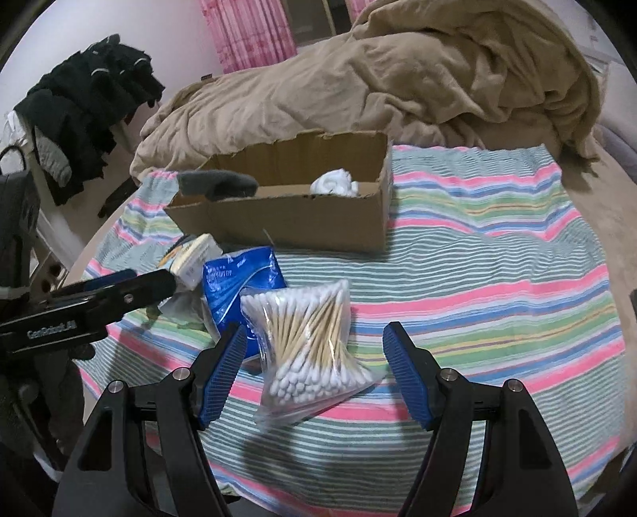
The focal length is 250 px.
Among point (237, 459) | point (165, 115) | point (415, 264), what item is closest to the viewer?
point (237, 459)

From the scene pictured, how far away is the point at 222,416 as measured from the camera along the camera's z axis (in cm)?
14.2

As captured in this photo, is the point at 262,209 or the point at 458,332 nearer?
the point at 458,332

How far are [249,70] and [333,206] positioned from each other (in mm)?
811

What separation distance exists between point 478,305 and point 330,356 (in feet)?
0.384

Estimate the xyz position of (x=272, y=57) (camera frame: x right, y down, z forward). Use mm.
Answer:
(-461, -2225, 1968)

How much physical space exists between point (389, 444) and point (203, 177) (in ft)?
0.829

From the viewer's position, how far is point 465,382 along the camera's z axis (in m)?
0.066

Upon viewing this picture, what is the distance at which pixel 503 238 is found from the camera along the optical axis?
19.6cm

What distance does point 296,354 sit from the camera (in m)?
0.131

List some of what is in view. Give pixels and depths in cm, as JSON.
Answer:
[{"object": "striped cloth", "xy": [498, 278], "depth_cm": 15.9}, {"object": "blue packet", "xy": [239, 286], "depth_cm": 16.3}, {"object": "box", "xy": [299, 223], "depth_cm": 21.1}]

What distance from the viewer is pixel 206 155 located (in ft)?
1.602

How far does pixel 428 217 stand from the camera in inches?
9.27

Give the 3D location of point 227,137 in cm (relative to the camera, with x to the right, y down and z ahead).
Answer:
(-18.6, -26.4, 45.3)

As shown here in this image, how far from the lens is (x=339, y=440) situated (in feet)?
0.406

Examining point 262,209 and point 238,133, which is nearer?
point 262,209

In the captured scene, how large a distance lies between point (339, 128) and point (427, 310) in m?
0.304

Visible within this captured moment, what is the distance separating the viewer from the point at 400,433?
118mm
